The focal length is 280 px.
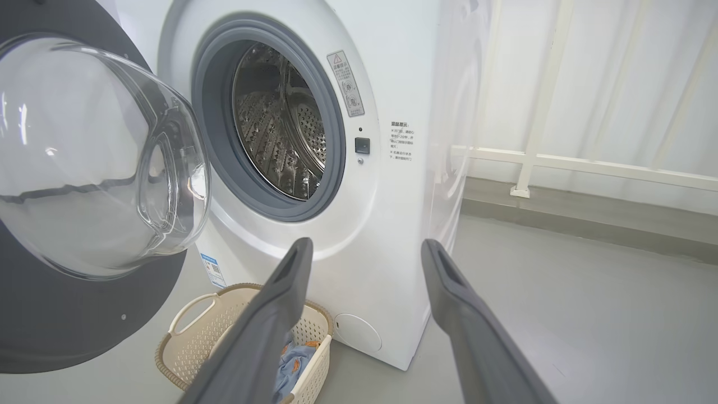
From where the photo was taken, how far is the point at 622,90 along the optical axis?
901 millimetres

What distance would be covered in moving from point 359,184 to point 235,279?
1.571ft

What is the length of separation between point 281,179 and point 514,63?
39.06 inches

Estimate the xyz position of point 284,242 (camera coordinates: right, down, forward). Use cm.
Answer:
(-15.3, 3.8, 57.4)

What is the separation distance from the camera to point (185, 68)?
1.606 ft

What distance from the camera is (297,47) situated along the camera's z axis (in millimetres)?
371

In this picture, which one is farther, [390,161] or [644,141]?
[644,141]

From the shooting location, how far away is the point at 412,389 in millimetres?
556

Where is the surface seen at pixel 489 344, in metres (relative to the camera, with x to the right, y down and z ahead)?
(0.032, 0.030, 0.067)

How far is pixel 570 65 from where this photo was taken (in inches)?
37.51

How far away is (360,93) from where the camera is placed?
1.177ft

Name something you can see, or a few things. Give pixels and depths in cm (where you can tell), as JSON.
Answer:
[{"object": "basket", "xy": [196, 330], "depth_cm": 56.6}, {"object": "washing machine door", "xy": [56, 325]}, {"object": "white railing", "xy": [589, 165], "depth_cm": 103.3}, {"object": "white washing machine", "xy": [392, 224], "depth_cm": 40.6}]

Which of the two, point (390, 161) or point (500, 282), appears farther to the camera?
point (500, 282)

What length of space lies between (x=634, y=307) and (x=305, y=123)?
1056 mm

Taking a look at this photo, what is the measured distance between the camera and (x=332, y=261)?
1.650 ft

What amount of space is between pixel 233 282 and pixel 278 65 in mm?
601

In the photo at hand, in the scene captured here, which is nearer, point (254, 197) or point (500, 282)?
point (254, 197)

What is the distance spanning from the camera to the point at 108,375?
0.591m
